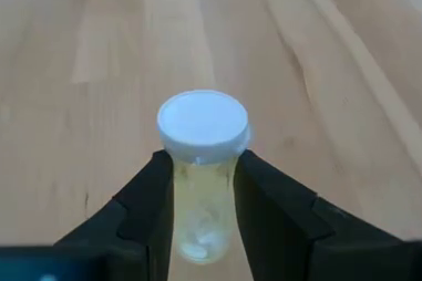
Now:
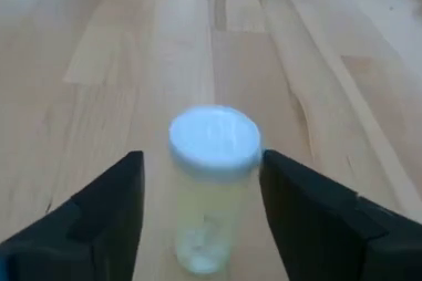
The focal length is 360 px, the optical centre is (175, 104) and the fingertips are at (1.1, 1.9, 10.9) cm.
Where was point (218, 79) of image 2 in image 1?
[213, 46]
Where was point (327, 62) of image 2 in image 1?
[316, 4]
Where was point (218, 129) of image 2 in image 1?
[204, 112]
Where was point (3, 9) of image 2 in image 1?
[3, 23]
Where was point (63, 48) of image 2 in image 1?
[65, 49]
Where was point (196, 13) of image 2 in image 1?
out of view
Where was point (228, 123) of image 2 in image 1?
[213, 105]
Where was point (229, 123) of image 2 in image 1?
[214, 105]
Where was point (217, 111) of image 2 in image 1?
[206, 96]
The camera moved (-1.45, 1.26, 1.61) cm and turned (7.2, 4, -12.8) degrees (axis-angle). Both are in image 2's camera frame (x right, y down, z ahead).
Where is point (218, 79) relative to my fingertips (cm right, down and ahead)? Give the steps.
Same point in image 1: (213, 46)
Lens distortion: small
Without the rotation = (213, 46) rotated by (-7.2, -4, 12.8) degrees = (194, 98)
Parallax in x = 194 - 218 = -24 px
Pixels from centre = 194 - 175 = 19 px
Depth = (focal length * move right - pixels from centre * move ahead) / parallax = (360 * (-1.45) - 19 * 1.61) / (-24) = (-522 - 30.59) / (-24) = -552.59 / (-24) = 23.0 cm
Right of the camera = (x - centre x) * depth / focal length = (218 - 175) * 23.0 / 360 = 2.7 cm
Down from the camera = (y - centre y) * depth / focal length = (79 - 104) * 23.0 / 360 = -1.6 cm
Offset = (right, down, depth) - fingertips = (2.7, -1.6, 23.0) - (1.1, 1.9, 10.9) = (1.6, -3.5, 12.1) cm
Between the fingers? no
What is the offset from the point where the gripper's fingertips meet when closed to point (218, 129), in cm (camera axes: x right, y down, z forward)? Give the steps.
Same point in image 1: (204, 112)
Lens distortion: small
Without the rotation = (204, 112) rotated by (-7.2, -4, 12.8) degrees = (172, 161)
Parallax in x = 172 - 218 = -46 px
Pixels from centre = 172 - 175 = -3 px
Depth = (focal length * move right - pixels from centre * move ahead) / parallax = (360 * (-1.45) - (-3) * 1.61) / (-46) = (-522 - (-4.83)) / (-46) = -517.17 / (-46) = 11.2 cm
Right of the camera = (x - centre x) * depth / focal length = (218 - 175) * 11.2 / 360 = 1.3 cm
Down from the camera = (y - centre y) * depth / focal length = (129 - 104) * 11.2 / 360 = 0.8 cm
Offset = (right, down, depth) - fingertips = (1.3, 0.8, 11.2) - (1.1, 1.9, 10.9) = (0.2, -1.1, 0.3) cm
Between the fingers? maybe
